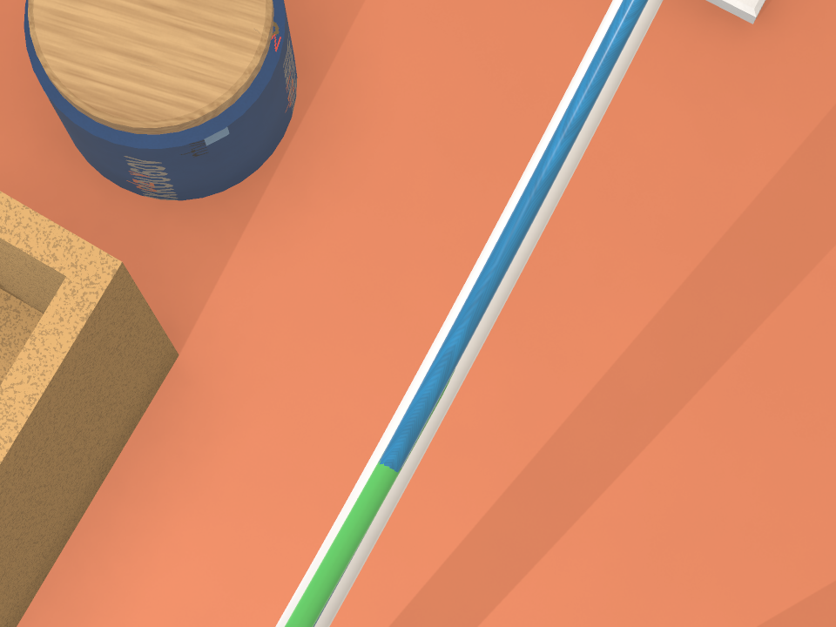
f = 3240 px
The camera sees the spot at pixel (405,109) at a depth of 118 cm.
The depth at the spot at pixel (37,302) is 112 cm.
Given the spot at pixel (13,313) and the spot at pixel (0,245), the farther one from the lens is the spot at pixel (13,313).
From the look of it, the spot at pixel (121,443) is 115 cm from the camera.
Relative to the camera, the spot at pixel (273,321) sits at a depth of 117 cm.
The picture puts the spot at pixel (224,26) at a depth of 105 cm.
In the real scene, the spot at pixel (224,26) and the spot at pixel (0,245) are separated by 12 cm, point to point.
